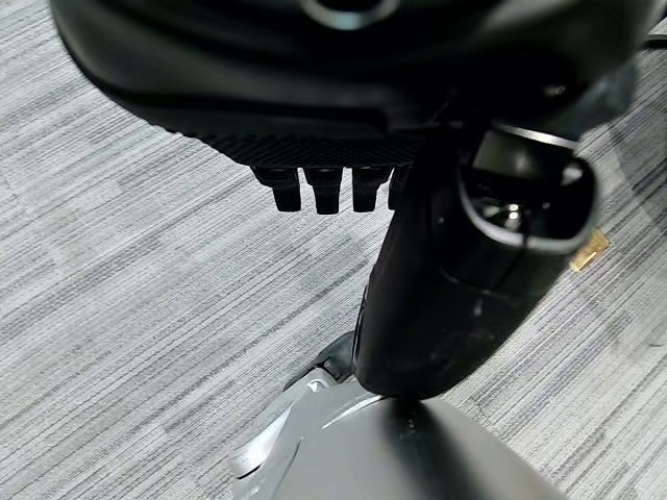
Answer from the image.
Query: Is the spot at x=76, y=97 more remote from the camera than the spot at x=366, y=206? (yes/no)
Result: yes
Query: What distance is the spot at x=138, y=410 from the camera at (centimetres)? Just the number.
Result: 55.6
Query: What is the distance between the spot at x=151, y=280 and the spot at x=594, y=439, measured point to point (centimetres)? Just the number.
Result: 91.9
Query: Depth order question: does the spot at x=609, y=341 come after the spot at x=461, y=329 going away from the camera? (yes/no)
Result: yes
